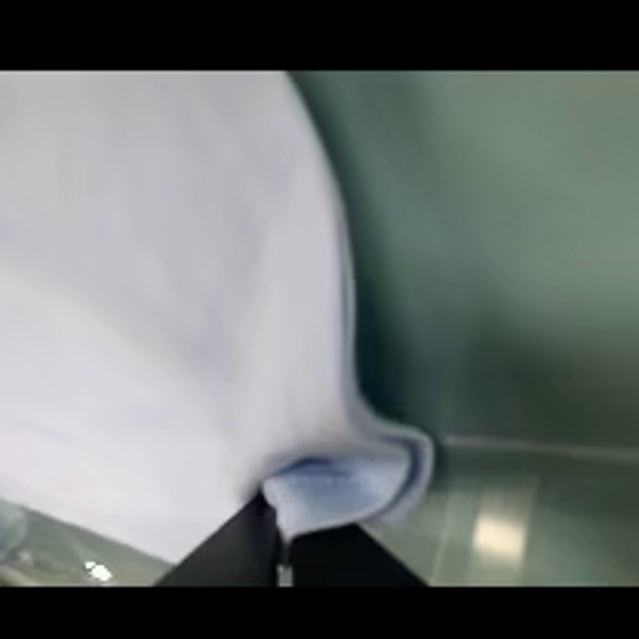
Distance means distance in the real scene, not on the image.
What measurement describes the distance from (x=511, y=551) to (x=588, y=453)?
0.134ft

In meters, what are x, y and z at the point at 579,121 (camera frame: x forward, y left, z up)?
(0.097, -0.034, 0.026)

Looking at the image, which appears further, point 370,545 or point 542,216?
point 370,545

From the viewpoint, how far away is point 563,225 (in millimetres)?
107

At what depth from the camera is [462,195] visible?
0.372 ft

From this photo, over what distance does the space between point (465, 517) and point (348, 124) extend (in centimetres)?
9.3

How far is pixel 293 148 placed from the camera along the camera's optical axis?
124 mm

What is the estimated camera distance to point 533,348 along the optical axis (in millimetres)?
123

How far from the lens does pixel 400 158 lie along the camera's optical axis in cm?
11.5

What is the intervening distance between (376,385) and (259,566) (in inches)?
1.76

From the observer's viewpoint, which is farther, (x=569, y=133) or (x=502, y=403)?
(x=502, y=403)

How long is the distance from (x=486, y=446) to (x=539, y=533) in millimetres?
25

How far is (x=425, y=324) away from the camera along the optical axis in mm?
133

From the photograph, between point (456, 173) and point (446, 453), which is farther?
point (446, 453)

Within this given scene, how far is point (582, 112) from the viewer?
3.80 inches

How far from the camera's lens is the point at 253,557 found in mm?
139

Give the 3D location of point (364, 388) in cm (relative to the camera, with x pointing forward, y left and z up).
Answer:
(15.3, -1.0, -1.5)

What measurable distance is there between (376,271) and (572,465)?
5.2 centimetres

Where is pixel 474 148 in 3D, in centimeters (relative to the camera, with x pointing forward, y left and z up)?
(10.8, -2.3, 2.5)

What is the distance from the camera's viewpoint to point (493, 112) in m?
0.103

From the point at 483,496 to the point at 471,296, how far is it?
0.052 meters
